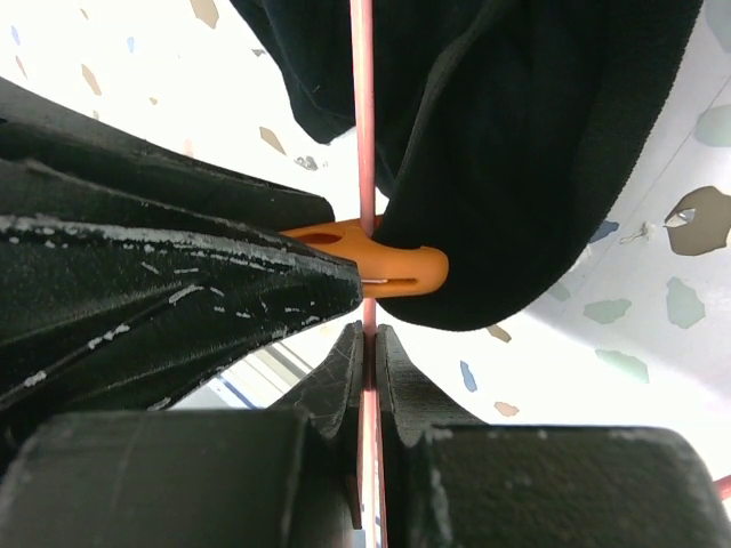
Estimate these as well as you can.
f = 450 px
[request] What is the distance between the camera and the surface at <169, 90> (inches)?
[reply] About 8.9 inches
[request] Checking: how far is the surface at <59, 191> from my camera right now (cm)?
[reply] About 6.5 centimetres
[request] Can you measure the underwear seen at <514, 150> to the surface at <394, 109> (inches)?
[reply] About 1.7 inches
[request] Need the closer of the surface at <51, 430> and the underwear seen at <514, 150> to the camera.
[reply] The surface at <51, 430>
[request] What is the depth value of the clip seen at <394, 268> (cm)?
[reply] About 10.7 centimetres
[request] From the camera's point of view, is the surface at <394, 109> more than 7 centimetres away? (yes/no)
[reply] Yes
